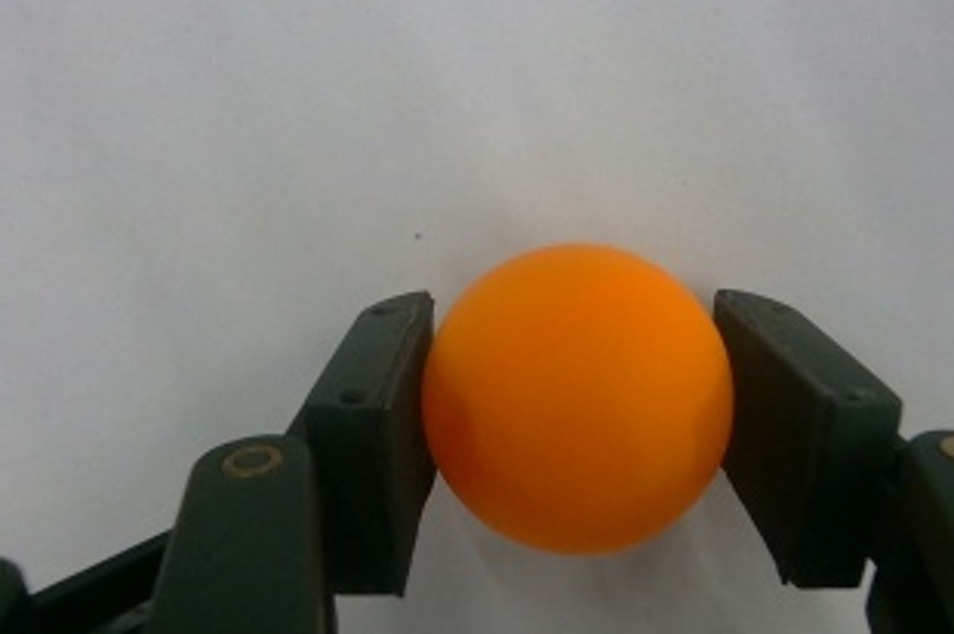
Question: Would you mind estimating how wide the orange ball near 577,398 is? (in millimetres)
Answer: 38

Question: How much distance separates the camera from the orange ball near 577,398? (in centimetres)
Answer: 7.8

